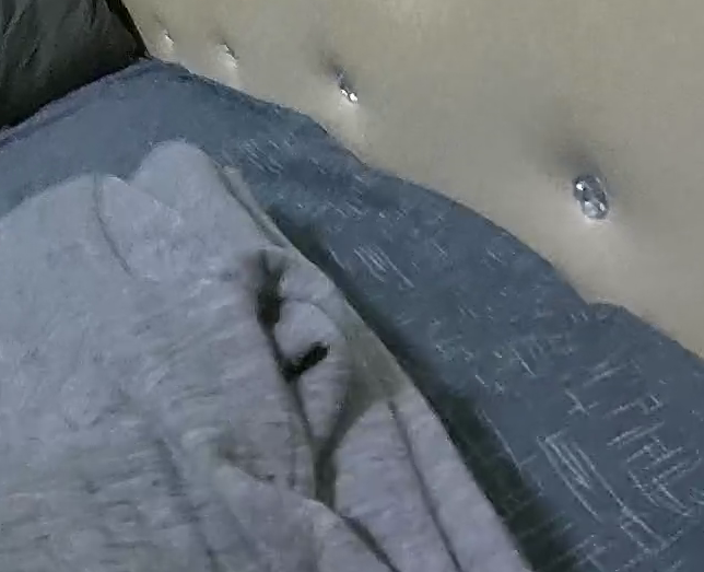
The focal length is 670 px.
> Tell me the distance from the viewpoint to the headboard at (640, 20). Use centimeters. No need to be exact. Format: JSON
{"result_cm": 18}
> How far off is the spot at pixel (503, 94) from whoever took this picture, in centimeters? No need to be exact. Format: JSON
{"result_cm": 26}
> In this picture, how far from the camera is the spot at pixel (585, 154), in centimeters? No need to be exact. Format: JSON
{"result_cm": 24}
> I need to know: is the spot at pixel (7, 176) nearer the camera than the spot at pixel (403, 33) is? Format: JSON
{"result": false}
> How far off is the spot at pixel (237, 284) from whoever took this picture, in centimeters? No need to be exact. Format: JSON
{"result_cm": 18}
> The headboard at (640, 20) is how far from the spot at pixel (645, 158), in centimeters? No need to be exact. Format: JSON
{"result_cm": 5}
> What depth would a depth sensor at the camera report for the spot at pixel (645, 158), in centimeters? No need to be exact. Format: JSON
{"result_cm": 21}
